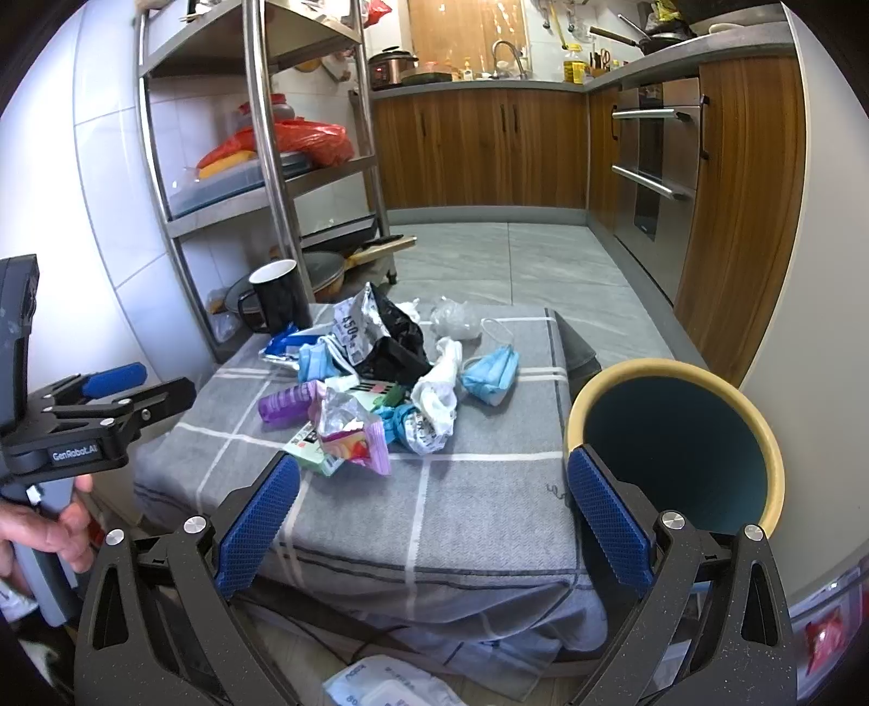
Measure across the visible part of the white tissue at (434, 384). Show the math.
Physical size ~ 3.8 cm
Edge pixels: (415, 383), (454, 387)
Size in the image = sqrt((454 - 415)**2 + (387 - 383)**2) = 39 px
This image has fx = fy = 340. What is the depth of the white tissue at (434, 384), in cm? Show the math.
Depth = focal length * physical size / size in the image = 340 * 3.8 / 39 = 33.1 cm
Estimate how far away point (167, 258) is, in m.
0.583
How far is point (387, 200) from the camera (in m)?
1.725
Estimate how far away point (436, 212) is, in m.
1.717
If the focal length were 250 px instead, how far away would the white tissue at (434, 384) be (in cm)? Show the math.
Depth = focal length * physical size / size in the image = 250 * 3.8 / 39 = 24.4 cm
